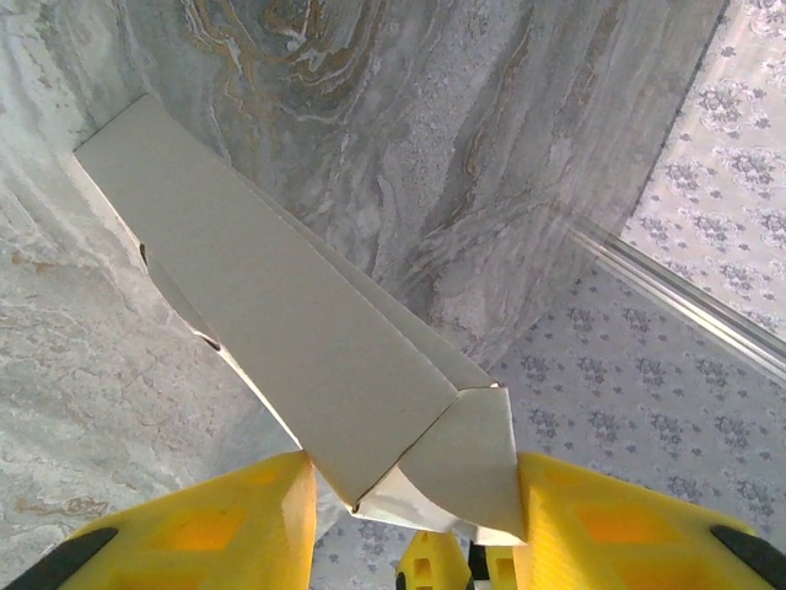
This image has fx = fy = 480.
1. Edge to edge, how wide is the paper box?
Roughly 0.033 m.
